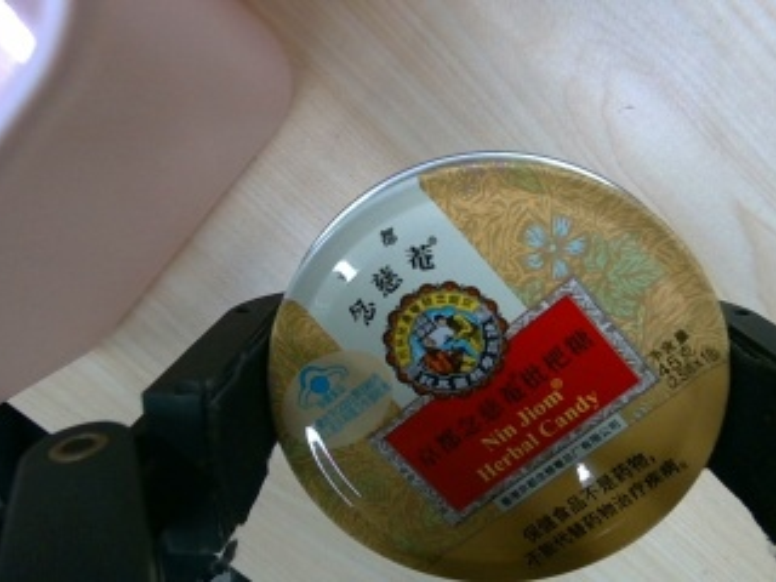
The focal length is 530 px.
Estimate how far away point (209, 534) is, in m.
0.065
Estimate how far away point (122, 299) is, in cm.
18.3
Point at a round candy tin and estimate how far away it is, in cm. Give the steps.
Location: (498, 352)
Opposite edges: (270, 366), (726, 366)
Size in pixels = 726 - 270 = 456 px
True size ≈ 6.1 cm
Distance from the camera = focal length × true size / size in pixels = 530 × 6.1 / 456 = 7.1 cm
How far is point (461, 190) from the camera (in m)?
0.064
